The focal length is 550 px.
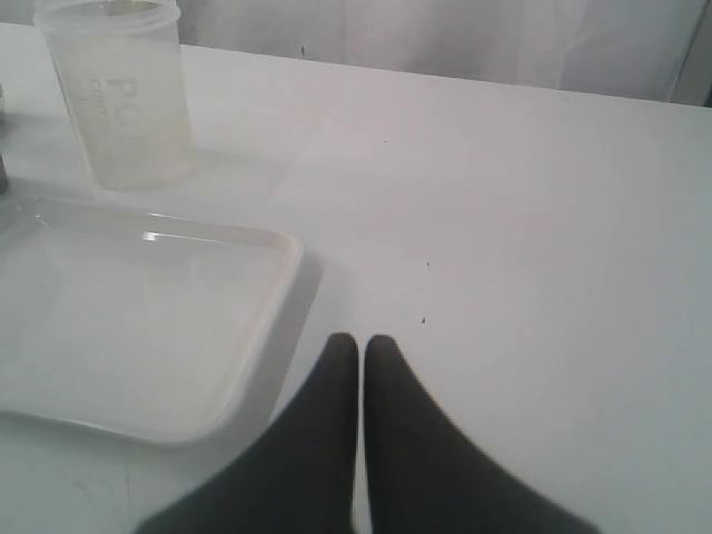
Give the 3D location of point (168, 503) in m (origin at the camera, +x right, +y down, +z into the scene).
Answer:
(-0.084, 0.118, 0.250)

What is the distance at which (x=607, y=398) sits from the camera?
305 millimetres

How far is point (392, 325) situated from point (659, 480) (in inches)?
6.26

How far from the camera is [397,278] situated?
384mm

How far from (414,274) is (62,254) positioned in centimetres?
25.2

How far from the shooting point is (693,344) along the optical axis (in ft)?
1.116

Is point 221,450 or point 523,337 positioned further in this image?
point 523,337

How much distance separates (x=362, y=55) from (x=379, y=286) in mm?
480

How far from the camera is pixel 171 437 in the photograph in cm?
27.1

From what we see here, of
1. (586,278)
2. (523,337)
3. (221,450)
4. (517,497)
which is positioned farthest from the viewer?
(586,278)

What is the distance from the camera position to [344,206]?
461mm

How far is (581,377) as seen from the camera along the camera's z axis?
317 mm

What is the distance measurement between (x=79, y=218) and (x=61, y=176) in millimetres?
81

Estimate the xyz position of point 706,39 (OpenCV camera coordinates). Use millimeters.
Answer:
(412, -237, 646)

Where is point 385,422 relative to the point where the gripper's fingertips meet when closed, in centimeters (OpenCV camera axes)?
(0.3, -0.6, -3.7)

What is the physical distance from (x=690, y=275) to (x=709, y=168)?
194 mm

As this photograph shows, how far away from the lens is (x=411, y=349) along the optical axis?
33.0cm

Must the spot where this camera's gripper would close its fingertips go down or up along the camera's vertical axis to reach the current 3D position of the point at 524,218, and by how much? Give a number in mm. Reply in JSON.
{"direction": "up", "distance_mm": 53}

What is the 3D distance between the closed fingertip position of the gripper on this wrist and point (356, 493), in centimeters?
16.5

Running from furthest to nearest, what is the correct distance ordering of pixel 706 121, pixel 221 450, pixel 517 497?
pixel 706 121 → pixel 221 450 → pixel 517 497

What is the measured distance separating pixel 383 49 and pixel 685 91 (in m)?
0.385

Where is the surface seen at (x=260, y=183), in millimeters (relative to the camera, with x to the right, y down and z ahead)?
(-84, -52, 489)

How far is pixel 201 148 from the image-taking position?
0.540 m

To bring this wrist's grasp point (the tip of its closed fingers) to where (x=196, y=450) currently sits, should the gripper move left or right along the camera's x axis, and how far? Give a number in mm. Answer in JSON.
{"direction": "left", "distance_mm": 80}

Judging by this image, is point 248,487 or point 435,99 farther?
point 435,99

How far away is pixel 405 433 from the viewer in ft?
0.260

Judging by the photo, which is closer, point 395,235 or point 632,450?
point 632,450
